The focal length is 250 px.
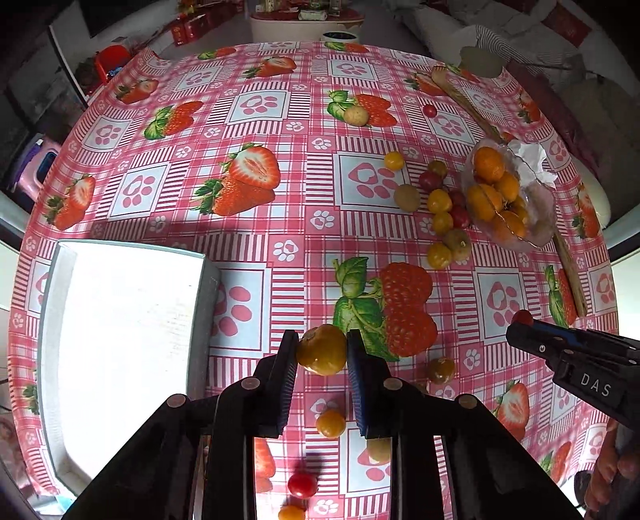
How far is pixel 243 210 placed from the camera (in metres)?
0.20

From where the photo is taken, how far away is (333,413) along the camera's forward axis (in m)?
0.15

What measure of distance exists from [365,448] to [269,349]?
0.11 meters

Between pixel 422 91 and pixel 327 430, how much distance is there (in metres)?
0.44

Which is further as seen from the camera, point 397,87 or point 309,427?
point 397,87

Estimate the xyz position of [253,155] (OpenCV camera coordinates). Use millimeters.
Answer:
(-68, -116, 218)

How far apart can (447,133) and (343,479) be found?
388 mm

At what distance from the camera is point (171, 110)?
0.807 ft

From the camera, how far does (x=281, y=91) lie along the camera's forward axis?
0.26 metres

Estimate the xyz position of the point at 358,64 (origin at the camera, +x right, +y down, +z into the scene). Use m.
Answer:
(0.059, -0.342, 0.295)

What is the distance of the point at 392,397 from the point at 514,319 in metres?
0.16

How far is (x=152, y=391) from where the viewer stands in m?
0.15

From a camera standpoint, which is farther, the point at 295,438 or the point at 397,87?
the point at 397,87

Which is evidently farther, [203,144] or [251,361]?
[203,144]

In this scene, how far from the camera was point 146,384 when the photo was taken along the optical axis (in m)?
0.15

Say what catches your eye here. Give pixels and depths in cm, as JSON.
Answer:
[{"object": "yellow fruit", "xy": [321, 349], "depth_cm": 11.0}]

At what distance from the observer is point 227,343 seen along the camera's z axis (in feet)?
0.55

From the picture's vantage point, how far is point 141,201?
0.20 metres
